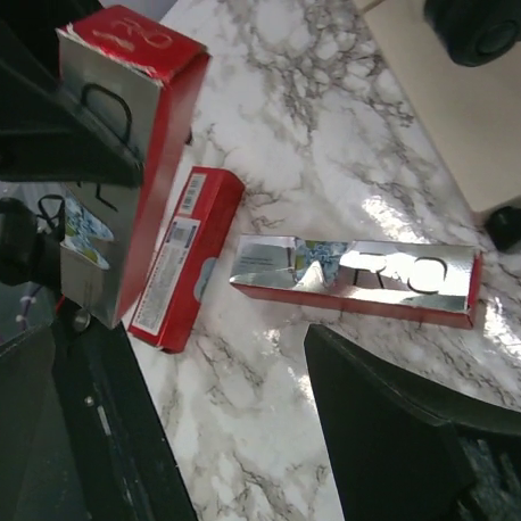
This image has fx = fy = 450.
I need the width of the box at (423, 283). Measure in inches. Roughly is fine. roughly 2 in
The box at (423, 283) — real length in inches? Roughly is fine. About 7 in.
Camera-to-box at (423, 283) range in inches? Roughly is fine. Roughly 12 in.
